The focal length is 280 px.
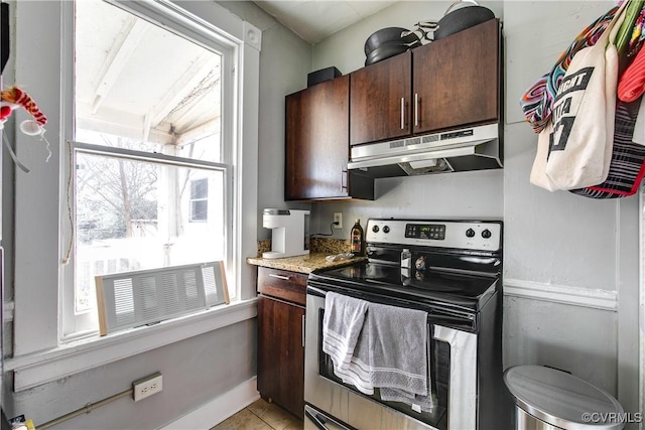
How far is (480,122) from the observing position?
1.35 metres

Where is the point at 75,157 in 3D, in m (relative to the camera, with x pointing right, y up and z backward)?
(-1.12, 0.26, -1.28)

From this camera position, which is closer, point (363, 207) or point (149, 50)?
point (149, 50)

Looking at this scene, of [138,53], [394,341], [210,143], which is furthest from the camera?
[210,143]

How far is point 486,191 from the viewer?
1.63 metres

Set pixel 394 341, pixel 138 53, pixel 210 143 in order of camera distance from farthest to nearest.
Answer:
pixel 210 143, pixel 138 53, pixel 394 341

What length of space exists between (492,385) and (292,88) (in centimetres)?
227

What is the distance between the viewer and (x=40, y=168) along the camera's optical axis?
1158 mm

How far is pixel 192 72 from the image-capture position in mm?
1783

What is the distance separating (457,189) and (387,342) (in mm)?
1046

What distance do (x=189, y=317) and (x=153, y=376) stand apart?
1.03 ft

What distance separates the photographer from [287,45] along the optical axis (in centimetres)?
222

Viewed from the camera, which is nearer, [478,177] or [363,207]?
[478,177]

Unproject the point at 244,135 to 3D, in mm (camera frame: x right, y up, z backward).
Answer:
(-525, 535, -1900)

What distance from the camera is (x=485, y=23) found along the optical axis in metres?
1.33

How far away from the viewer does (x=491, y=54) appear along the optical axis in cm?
131

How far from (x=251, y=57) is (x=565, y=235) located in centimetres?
204

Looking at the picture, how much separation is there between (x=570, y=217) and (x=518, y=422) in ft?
2.69

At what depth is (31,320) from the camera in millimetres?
1123

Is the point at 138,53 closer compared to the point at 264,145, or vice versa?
the point at 138,53

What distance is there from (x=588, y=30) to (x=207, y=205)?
1.93 meters

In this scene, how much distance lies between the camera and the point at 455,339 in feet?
3.48

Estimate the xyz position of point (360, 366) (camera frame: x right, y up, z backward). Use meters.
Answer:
(0.17, -0.66, -1.24)
